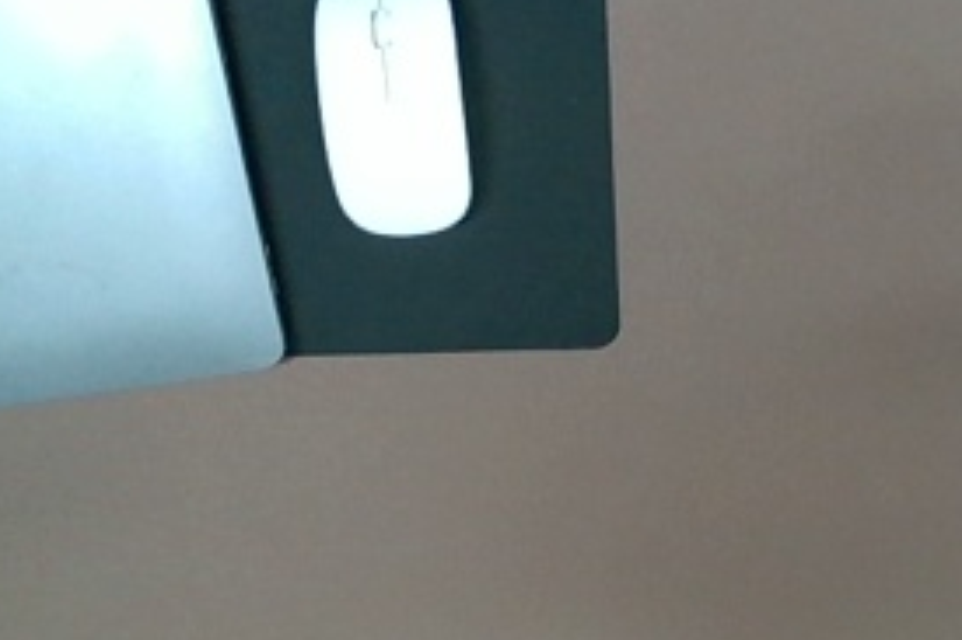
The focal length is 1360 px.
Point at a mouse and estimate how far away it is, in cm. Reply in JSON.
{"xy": [390, 68], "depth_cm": 56.1}
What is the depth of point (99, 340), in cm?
59.1
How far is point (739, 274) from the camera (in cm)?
58.3
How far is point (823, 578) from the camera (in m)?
0.612
